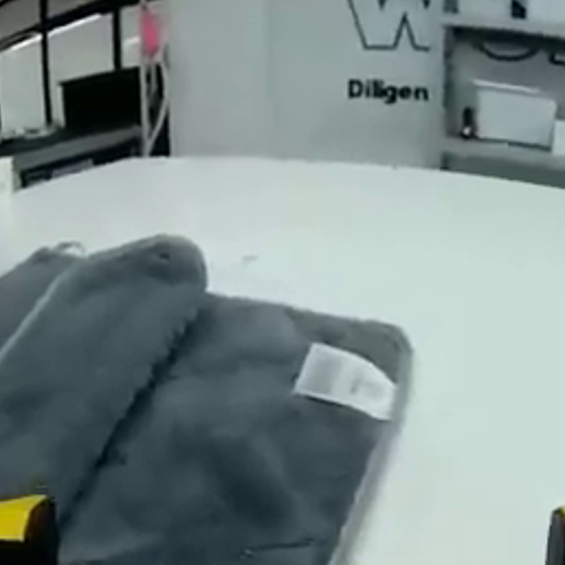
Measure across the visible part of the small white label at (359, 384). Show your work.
Real size: about 5.1 cm
Opposite edges: (301, 366), (394, 395)
Apparent size = sqrt((394 - 301)^2 + (395 - 366)^2) = 97 px
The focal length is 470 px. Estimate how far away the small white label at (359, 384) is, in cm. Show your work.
Distance from the camera = focal length * real size / apparent size = 470 * 5.1 / 97 = 24.7 cm
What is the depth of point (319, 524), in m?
0.161
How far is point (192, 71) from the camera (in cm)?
257.8
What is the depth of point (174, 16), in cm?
245.3
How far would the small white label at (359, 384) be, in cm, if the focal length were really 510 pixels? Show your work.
Distance from the camera = focal length * real size / apparent size = 510 * 5.1 / 97 = 26.8 cm
